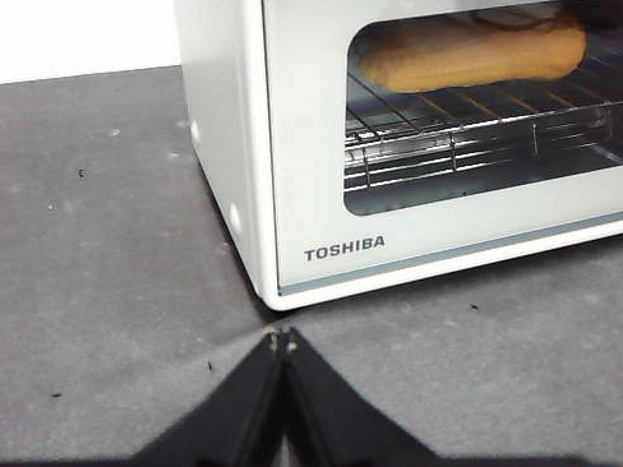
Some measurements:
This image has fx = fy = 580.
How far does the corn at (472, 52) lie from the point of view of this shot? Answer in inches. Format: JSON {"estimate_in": 13.3}
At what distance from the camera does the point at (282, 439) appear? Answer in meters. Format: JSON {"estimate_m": 0.115}
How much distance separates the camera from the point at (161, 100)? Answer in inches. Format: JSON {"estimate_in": 23.4}
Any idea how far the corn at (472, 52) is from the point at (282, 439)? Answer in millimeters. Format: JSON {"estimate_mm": 282}
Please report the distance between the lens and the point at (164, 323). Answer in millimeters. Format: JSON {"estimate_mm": 308}
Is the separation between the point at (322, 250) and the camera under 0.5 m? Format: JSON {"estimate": true}
